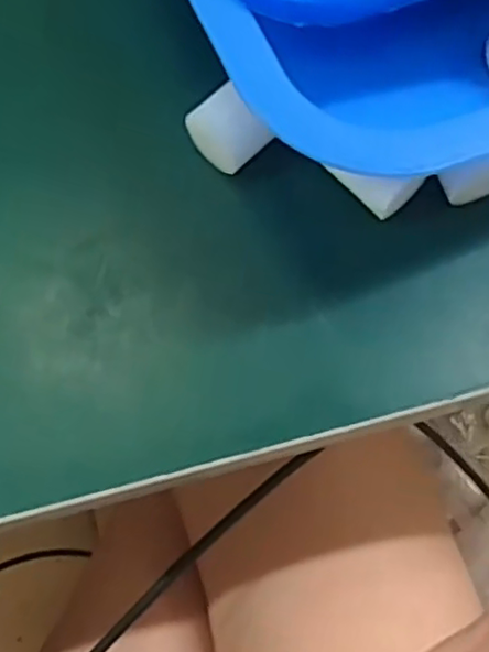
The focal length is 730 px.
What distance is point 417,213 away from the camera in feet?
0.712

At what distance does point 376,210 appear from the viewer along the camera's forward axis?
212 mm

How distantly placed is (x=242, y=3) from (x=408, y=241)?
83mm

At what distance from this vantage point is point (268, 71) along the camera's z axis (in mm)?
171

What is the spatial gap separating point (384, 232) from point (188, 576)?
222 millimetres

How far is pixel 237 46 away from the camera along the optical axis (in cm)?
17.1

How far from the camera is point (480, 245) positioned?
0.720 feet

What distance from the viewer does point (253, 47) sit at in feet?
0.563

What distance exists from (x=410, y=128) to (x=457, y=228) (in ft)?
0.168

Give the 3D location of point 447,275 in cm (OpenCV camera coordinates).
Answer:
(6.1, -1.5, 22.0)

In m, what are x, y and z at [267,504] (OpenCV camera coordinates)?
(0.012, 0.092, 0.366)

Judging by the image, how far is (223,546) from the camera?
0.364 m

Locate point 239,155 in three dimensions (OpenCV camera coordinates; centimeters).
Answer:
(-0.1, -4.9, 21.5)

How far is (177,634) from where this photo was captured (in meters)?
0.353

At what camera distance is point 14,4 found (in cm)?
25.6
